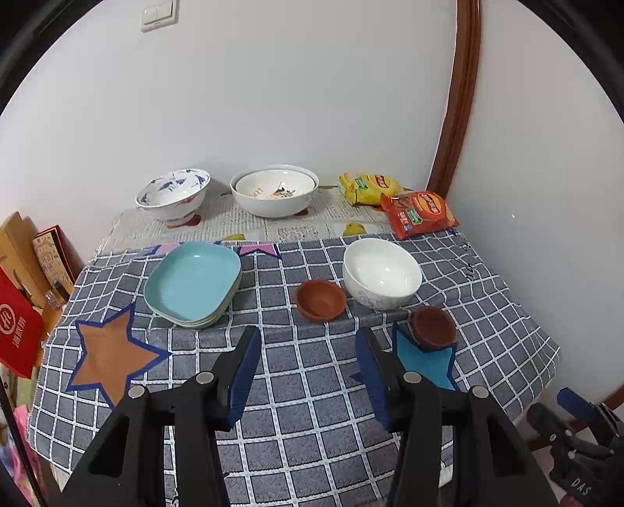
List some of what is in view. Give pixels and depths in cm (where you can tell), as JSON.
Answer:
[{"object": "blue-patterned bowl", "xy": [174, 195], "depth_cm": 51.3}, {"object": "wide white bowl", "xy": [275, 193]}, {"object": "checked cloth", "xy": [312, 410], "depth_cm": 24.3}]

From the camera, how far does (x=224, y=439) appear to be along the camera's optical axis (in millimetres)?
204

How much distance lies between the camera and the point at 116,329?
0.26 m

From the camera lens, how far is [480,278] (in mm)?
397

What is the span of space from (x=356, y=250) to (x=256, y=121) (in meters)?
0.40

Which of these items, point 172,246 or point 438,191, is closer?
point 172,246

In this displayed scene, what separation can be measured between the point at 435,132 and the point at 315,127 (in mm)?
392

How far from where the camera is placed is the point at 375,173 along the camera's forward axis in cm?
65.7

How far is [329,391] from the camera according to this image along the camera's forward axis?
26.0 centimetres

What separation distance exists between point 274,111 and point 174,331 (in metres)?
0.52

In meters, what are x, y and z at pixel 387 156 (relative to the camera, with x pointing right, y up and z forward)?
(0.233, 0.338, 0.626)

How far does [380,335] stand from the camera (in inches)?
12.64

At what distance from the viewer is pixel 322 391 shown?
0.26 metres

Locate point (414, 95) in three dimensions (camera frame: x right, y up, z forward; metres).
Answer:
(0.301, 0.497, 0.494)

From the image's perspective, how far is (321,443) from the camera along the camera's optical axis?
8.46 inches

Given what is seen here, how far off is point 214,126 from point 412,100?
1.764 ft

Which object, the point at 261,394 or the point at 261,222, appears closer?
the point at 261,394

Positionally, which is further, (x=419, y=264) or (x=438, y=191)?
(x=438, y=191)
